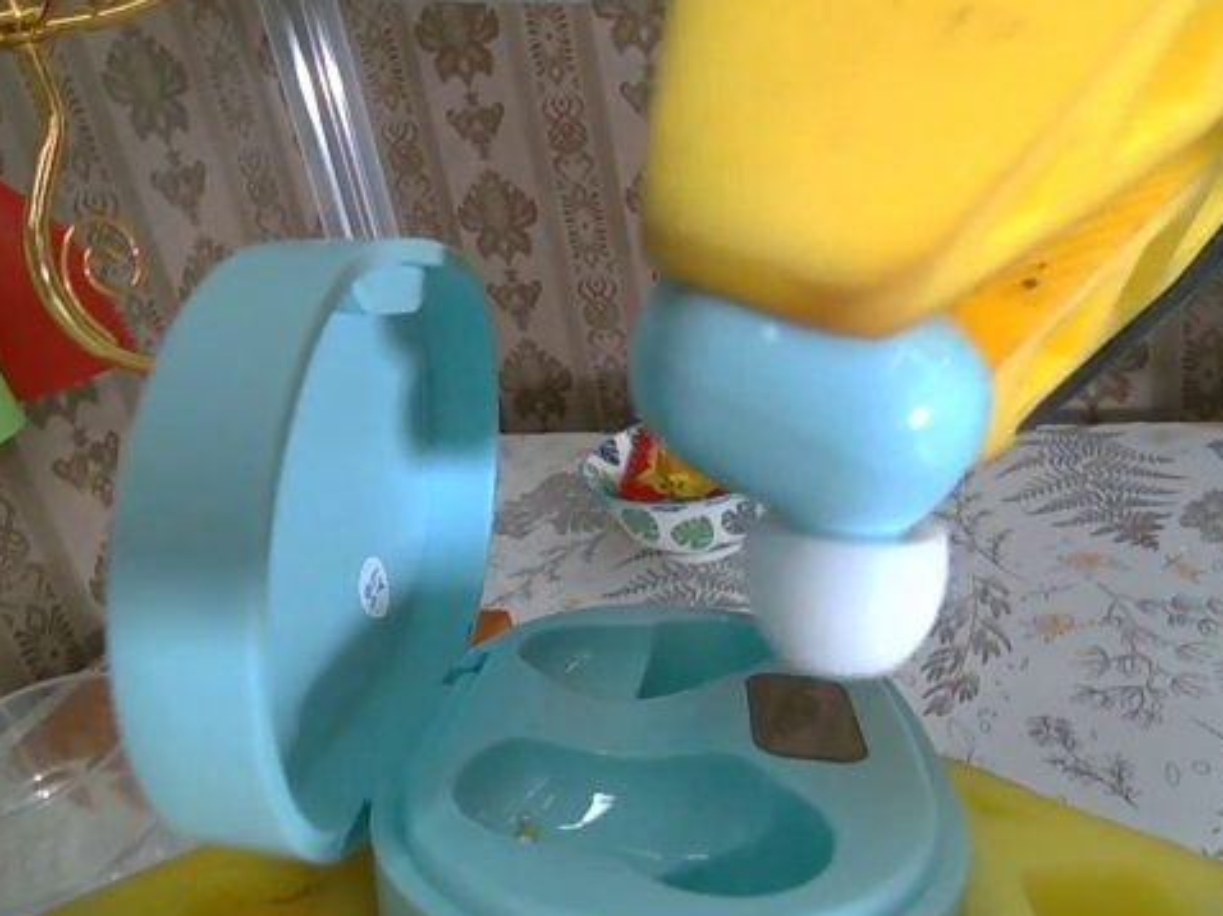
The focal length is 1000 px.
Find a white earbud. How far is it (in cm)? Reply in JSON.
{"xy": [843, 605], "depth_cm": 5.9}
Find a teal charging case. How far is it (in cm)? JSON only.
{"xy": [661, 848], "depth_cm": 6.4}
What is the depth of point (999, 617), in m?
0.464
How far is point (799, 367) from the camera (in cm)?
5.3
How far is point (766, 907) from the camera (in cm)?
5.2
